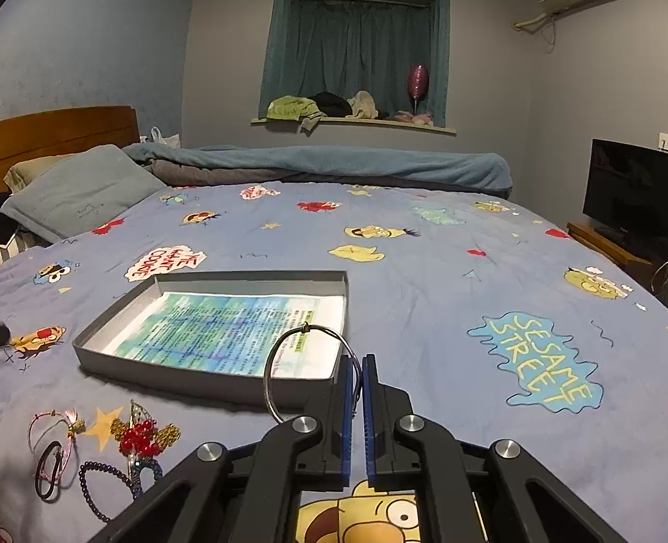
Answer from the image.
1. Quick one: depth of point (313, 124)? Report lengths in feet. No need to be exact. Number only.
7
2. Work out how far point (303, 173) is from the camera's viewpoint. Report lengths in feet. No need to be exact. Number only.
4
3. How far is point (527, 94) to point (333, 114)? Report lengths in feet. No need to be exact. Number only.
5
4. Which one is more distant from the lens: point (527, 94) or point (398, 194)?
point (527, 94)
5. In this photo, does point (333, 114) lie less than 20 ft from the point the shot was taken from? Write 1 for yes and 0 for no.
1
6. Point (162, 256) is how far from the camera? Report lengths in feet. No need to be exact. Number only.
2
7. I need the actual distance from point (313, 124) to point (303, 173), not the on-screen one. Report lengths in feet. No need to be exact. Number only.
4
